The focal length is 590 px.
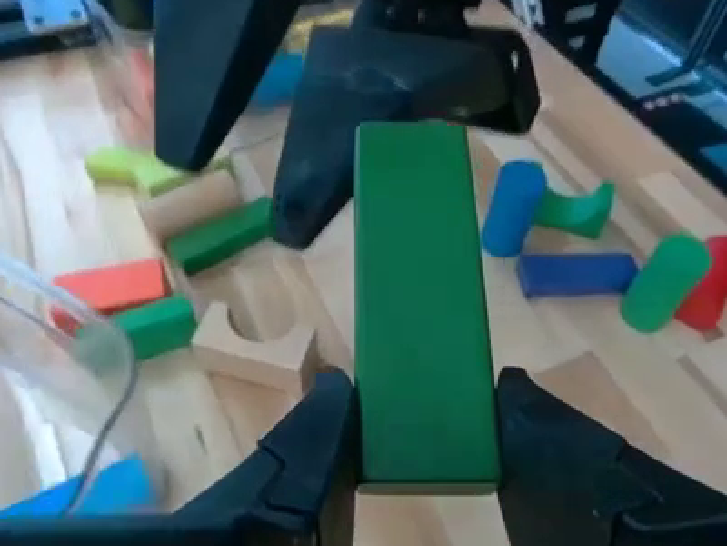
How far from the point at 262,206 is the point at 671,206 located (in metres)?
0.298

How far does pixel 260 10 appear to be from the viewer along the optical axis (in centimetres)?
11.7

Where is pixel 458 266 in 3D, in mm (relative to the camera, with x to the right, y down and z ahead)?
(18, -1, 109)

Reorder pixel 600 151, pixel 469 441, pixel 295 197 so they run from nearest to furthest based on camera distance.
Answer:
pixel 469 441, pixel 295 197, pixel 600 151

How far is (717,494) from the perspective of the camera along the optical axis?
0.202ft

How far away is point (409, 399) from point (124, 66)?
462 millimetres

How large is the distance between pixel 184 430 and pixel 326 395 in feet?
0.790

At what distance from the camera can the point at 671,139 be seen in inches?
19.07

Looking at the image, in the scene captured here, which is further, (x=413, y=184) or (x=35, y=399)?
(x=35, y=399)

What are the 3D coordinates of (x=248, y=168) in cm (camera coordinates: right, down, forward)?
(-8.5, -7.7, 43.9)

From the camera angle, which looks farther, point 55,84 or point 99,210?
point 55,84

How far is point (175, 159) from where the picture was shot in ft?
0.403

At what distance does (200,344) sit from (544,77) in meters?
0.400

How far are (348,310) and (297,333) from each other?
5.5 centimetres

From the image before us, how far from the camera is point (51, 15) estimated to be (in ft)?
1.700

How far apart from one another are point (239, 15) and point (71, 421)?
26.2 centimetres

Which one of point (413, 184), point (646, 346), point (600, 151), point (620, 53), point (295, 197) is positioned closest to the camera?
point (413, 184)

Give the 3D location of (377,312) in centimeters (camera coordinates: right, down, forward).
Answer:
(0.2, 0.7, 10.4)

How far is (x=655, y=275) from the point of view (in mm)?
334

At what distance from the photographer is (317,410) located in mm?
85

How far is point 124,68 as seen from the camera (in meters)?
0.470

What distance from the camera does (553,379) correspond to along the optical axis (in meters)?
0.336

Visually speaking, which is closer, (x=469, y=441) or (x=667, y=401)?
(x=469, y=441)
